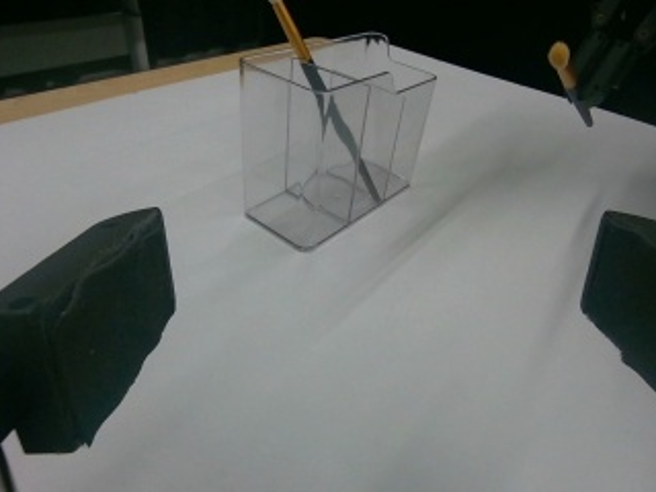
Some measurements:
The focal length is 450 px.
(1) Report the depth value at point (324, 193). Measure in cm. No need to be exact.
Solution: 26
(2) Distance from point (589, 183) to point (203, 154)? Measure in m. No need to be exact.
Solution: 0.34
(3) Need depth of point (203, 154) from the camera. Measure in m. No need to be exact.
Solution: 0.36
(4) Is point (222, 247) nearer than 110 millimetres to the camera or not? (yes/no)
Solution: no
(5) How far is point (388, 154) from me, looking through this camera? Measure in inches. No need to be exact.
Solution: 12
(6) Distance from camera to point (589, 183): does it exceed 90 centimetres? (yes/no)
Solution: no
